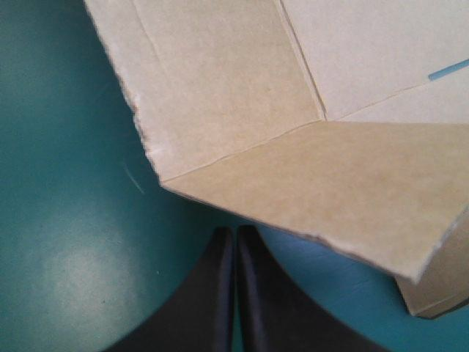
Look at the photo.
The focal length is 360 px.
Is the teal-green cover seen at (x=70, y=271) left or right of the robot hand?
Left

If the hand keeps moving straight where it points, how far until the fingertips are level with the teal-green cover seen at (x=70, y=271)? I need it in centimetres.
Approximately 4.8 centimetres

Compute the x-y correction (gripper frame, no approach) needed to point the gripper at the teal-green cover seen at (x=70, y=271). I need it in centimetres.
Left 8.0 centimetres, then down 4.4 centimetres

